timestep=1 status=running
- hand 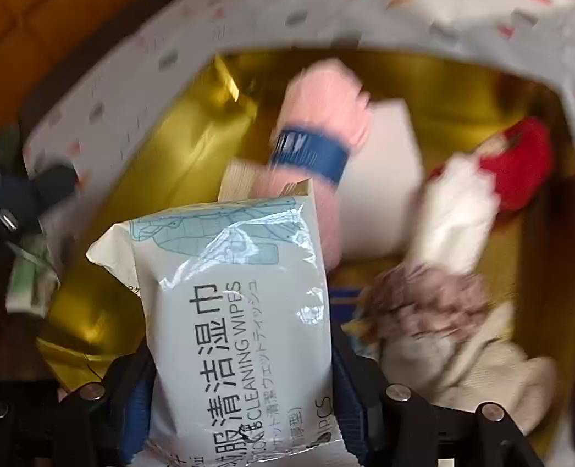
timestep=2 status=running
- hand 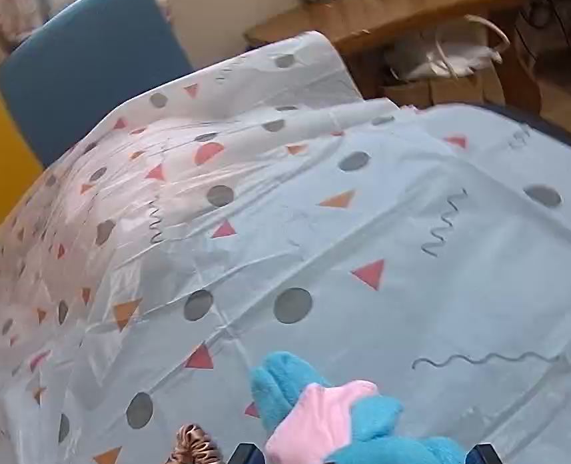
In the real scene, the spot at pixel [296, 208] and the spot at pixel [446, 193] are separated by 135 millimeters, point to point.
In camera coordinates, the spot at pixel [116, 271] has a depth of 377 millimeters.
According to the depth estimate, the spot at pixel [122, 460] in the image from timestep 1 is 57 millimeters from the camera.
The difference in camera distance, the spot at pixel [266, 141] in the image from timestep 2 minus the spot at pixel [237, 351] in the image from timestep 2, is 200 millimeters.
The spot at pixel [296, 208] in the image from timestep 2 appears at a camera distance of 379 millimeters.
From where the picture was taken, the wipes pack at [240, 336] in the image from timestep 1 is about 87 millimeters away.
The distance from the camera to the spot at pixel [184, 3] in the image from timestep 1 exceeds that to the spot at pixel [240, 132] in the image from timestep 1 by 229 millimeters.
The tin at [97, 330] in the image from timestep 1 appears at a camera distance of 211 millimeters.
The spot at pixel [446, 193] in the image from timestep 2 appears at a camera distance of 315 millimeters.
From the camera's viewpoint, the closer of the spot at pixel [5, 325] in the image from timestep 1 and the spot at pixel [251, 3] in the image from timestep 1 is the spot at pixel [251, 3] in the image from timestep 1.
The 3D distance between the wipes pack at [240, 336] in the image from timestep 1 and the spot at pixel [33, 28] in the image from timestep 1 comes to 984 millimeters.
